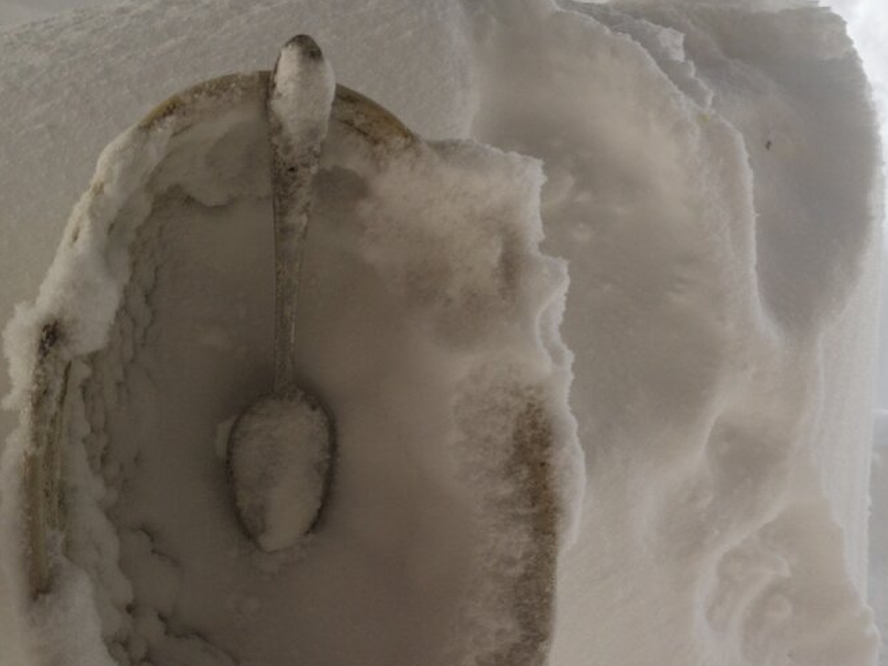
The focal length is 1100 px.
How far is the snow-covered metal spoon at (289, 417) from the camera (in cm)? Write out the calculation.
Opposite edges: (285, 42), (282, 553)
Real size parallel to the image plane: about 22.4 cm
Apparent size = sqrt((285 - 282)^2 + (553 - 42)^2) = 511 px
Distance from the camera = focal length * real size / apparent size = 1100 * 22.4 / 511 = 48.2 cm
